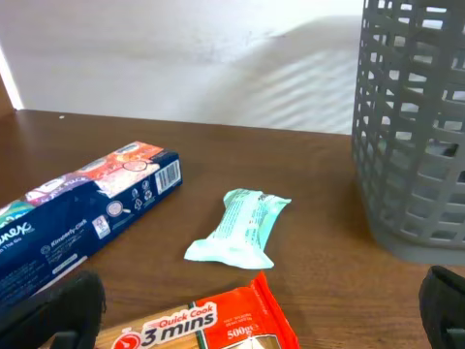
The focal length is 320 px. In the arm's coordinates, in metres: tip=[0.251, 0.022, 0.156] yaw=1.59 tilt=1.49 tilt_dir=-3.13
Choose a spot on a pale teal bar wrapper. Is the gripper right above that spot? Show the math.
Pale teal bar wrapper: pixel (234, 243)
Going straight down, the gripper lands: below the image
Offset right in the image ≈ -0.023 m
Offset up in the image ≈ 0.160 m
Image right, in the arm's axes = (cos(yaw), sin(yaw)) = (cos(1.59), sin(1.59)) = (-0.019, 1.000)
Image up, in the arm's axes = (-sin(yaw), cos(yaw)) = (-1.000, -0.019)
Move = offset right * image right + offset up * image up = -0.023 * (-0.019, 1.000) + 0.160 * (-1.000, -0.019) = (-0.160, -0.026) m
Goal = tip + move = (0.251, 0.022) + (-0.160, -0.026) = (0.091, -0.004) m
Length of the move = sqrt((-0.160)^2 + (-0.026)^2) = 0.162 m
Lined up (within 0.02 m)? 0.162 >= 0.02, so no
